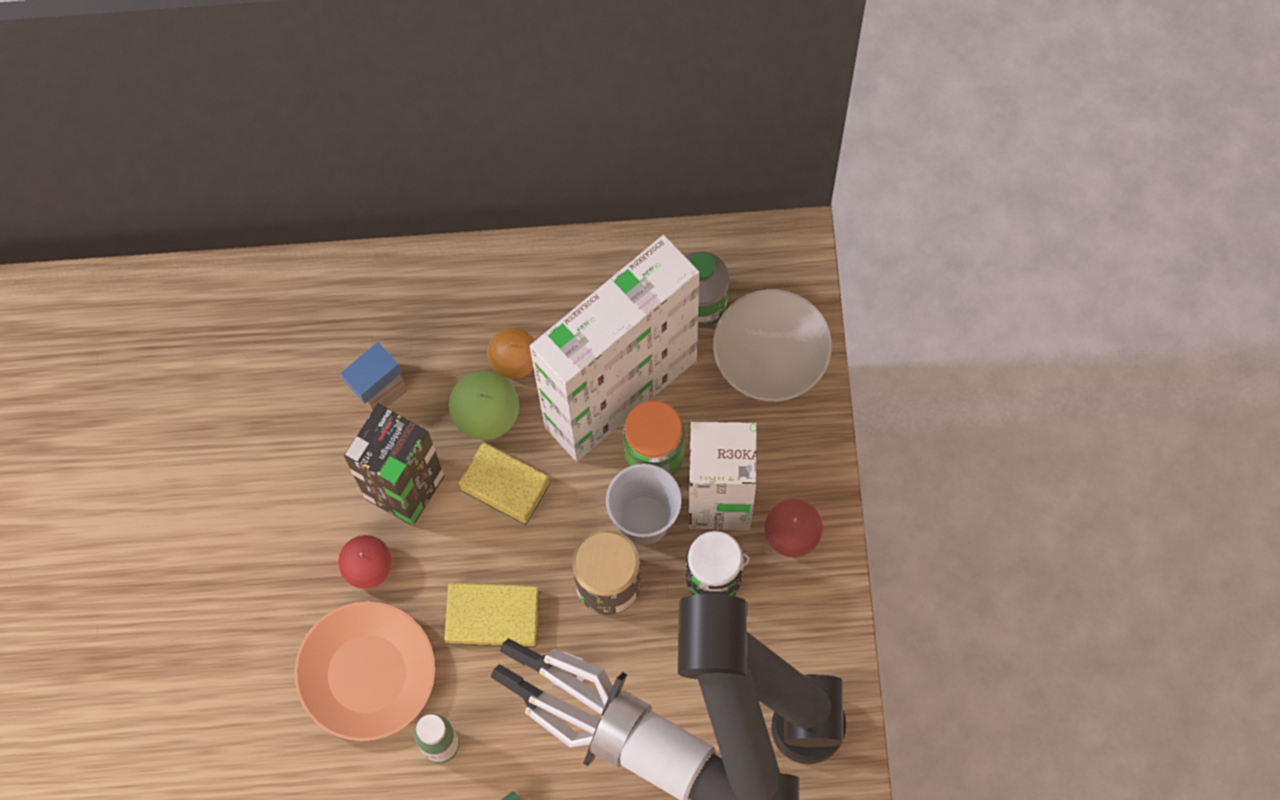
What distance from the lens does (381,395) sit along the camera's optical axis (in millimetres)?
2663

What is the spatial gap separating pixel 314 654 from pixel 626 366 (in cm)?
48.7

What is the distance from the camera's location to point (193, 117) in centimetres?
251.5

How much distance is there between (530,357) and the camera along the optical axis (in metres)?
2.676

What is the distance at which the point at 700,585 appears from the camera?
2549mm

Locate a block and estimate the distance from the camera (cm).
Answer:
[371, 372], 263.4 cm

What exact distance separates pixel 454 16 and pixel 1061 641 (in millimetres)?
1567

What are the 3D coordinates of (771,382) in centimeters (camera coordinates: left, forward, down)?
(-15.4, 270.6, -2.1)

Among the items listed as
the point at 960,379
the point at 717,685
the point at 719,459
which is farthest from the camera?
the point at 960,379

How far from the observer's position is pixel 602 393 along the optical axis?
8.309 feet

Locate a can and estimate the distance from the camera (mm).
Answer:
(606, 572), 2532 mm

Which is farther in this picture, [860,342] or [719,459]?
[860,342]

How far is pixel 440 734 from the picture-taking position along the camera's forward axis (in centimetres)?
248.1

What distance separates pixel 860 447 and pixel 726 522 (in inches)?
37.11

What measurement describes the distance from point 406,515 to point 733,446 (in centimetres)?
39.9

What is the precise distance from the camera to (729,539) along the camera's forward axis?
100.16 inches

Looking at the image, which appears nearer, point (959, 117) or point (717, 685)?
point (717, 685)

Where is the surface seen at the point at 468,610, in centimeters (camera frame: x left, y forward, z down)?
(19.4, 260.9, 23.8)

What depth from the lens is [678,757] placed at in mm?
2158
